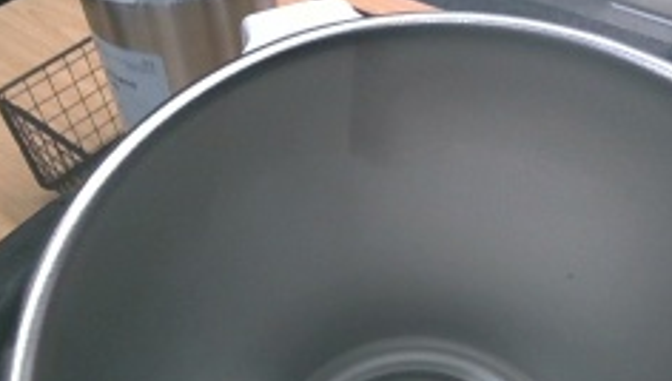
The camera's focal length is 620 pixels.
<question>Which one's further back, the spot at (27, 18) or the spot at (86, 146)?</question>
<answer>The spot at (27, 18).</answer>
<question>Would you say the spot at (647, 41) or the spot at (158, 35) is farther from the camera?</question>
<answer>The spot at (647, 41).</answer>
<question>Say the depth of the spot at (29, 35).</question>
<answer>Roughly 0.528 m.</answer>
<question>please estimate depth for the spot at (531, 7)</question>
<answer>Roughly 1.757 m.</answer>
<question>How far from the spot at (27, 18) is the spot at (86, 146)?</question>
<answer>Roughly 0.196 m.</answer>
<question>Compute the norm of the vector from the spot at (647, 41) to the spot at (29, 35).</question>
<answer>Roughly 1.581 m.</answer>
